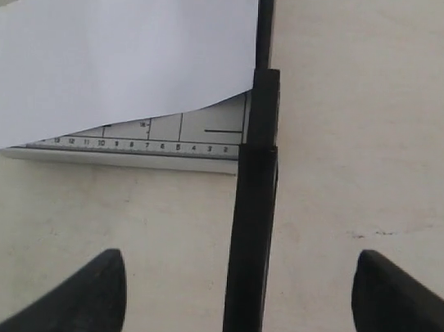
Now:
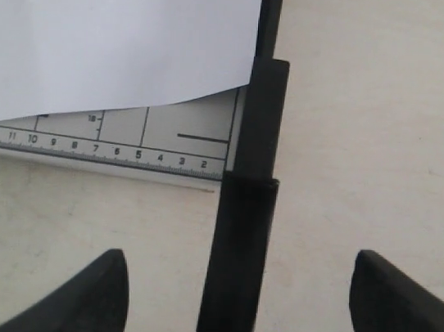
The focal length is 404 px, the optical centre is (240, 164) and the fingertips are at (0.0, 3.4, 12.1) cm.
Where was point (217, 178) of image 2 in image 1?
[235, 158]
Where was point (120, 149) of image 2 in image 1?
[164, 144]
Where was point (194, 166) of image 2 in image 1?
[219, 151]
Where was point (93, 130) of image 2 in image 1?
[144, 133]
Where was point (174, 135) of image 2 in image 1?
[203, 131]
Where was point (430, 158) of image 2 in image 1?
[401, 134]
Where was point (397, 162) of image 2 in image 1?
[375, 140]
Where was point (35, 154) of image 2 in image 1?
[103, 154]
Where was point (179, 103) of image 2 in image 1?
[204, 108]
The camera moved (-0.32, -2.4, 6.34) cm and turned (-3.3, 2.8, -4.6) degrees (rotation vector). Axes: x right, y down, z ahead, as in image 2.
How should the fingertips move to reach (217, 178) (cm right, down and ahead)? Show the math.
In image 1: (235, 158)
Lens distortion: small
Without the rotation = (235, 158) rotated by (3.3, -2.8, 4.6) degrees = (217, 133)
Shift in y = 133 - 178 = -45 px
Pixels from centre = 133 - 164 = -31 px
Depth = (focal length * move down - pixels from centre * move ahead) / shift = (404 * (-2.4) - (-31) * 6.34) / (-45) = (-969.6 - (-196.54)) / (-45) = -773.06 / (-45) = 17.2 cm
Right of the camera = (x - centre x) * depth / focal length = (217 - 240) * 17.2 / 404 = -1.0 cm
Down from the camera = (y - centre y) * depth / focal length = (178 - 164) * 17.2 / 404 = 0.6 cm
From the fingertips = (right, down, depth) - fingertips = (-1.0, 0.6, 17.2) - (0.0, 3.4, 12.1) = (-1.0, -2.8, 5.1) cm
Between the fingers? no
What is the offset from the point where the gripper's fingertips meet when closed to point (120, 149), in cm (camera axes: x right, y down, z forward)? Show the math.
In image 1: (164, 144)
Lens distortion: small
Without the rotation = (164, 144) rotated by (3.3, -2.8, 4.6) degrees = (146, 113)
Shift in y = 113 - 149 = -36 px
Pixels from centre = 113 - 164 = -51 px
Depth = (focal length * move down - pixels from centre * move ahead) / shift = (404 * (-2.4) - (-51) * 6.34) / (-36) = (-969.6 - (-323.34)) / (-36) = -646.26 / (-36) = 18.0 cm
Right of the camera = (x - centre x) * depth / focal length = (120 - 240) * 18.0 / 404 = -5.3 cm
Down from the camera = (y - centre y) * depth / focal length = (149 - 164) * 18.0 / 404 = -0.7 cm
From the fingertips = (right, down, depth) - fingertips = (-5.3, -0.7, 18.0) - (0.0, 3.4, 12.1) = (-5.3, -4.1, 5.9) cm
Between the fingers? no
